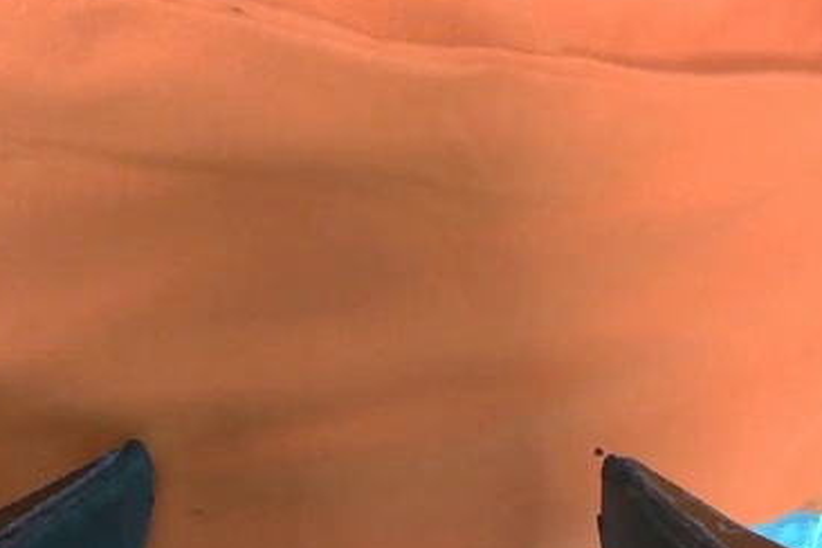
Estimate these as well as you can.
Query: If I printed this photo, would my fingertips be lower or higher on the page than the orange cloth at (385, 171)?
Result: In the photo, the fingertips appear lower than the orange cloth at (385, 171).
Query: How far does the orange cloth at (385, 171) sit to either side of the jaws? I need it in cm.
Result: My estimate is 0.2 cm to the right.
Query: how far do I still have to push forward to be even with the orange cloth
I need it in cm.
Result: 5.2 cm from the fingertips.
